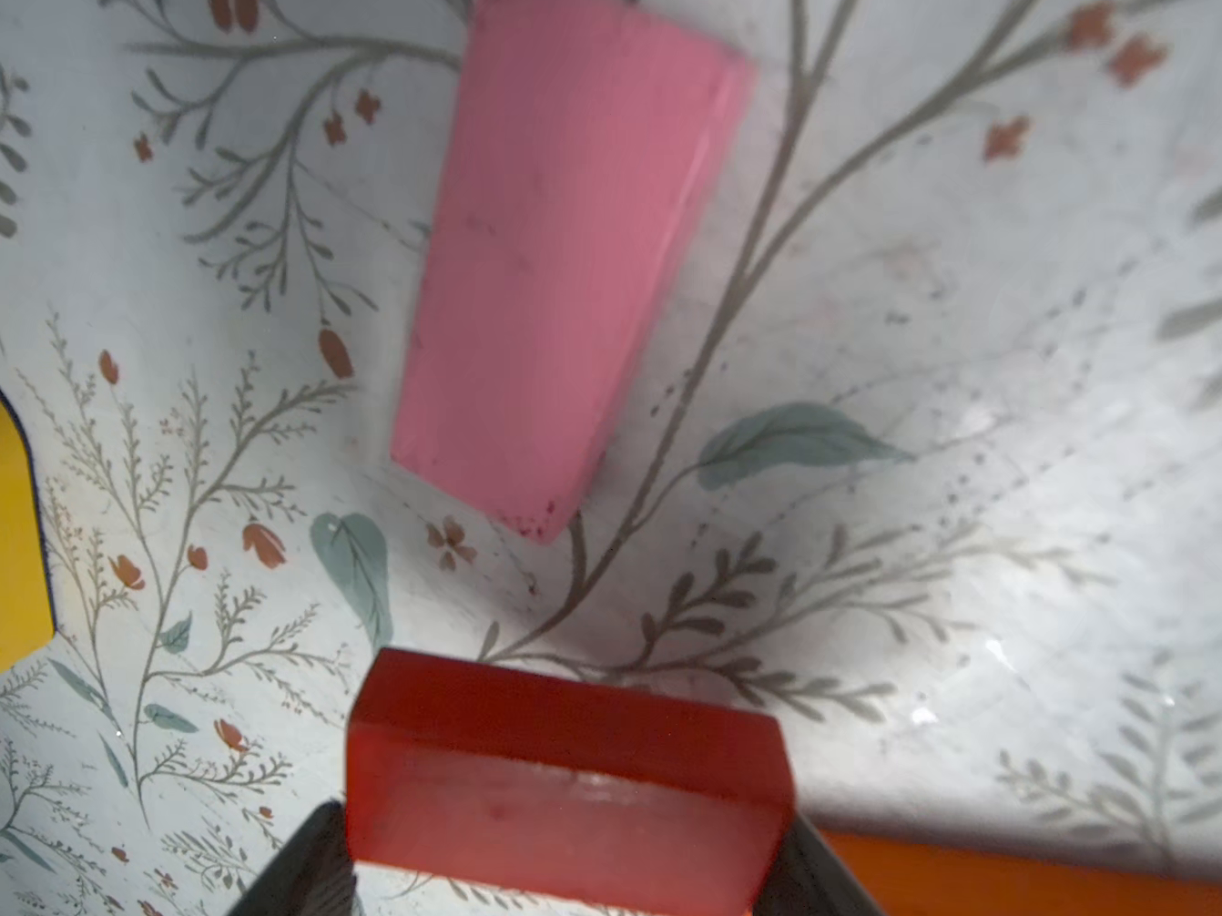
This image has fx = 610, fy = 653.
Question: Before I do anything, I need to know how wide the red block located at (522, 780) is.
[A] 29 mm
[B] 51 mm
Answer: A

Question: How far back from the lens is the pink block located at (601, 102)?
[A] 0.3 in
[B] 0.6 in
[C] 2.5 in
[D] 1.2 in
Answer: C

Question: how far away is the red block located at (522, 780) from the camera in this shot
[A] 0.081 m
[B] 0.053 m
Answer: A

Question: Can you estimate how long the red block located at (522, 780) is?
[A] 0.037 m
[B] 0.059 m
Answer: B

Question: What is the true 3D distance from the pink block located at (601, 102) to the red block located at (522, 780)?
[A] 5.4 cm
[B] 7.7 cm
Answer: B

